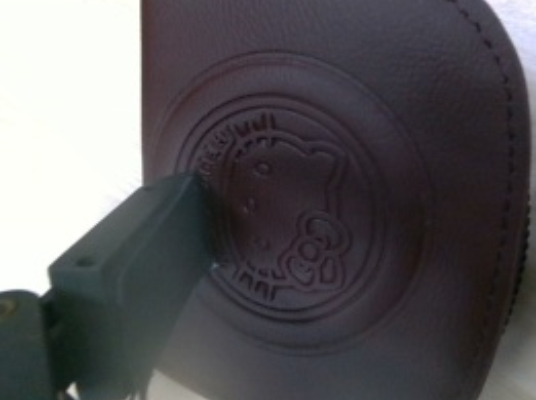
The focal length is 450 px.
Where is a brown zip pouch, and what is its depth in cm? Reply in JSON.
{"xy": [335, 93], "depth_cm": 8.4}
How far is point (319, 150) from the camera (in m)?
0.087
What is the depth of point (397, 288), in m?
0.088
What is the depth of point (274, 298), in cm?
9.6
